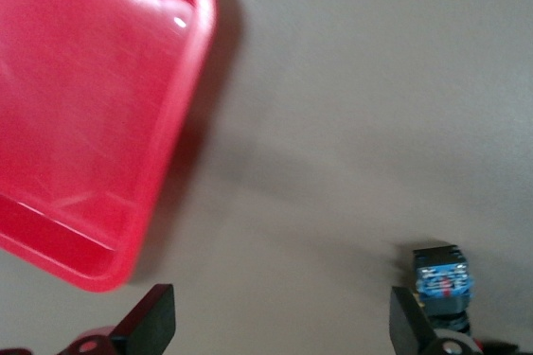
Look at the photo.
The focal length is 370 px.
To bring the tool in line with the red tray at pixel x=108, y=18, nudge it left.
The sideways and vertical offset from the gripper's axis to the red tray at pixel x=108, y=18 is 13.6 centimeters to the left and 16.5 centimeters up.
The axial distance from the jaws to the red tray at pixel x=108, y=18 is 12.0 centimeters.
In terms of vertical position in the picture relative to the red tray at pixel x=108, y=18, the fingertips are further down.
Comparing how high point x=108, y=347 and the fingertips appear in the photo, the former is lower.
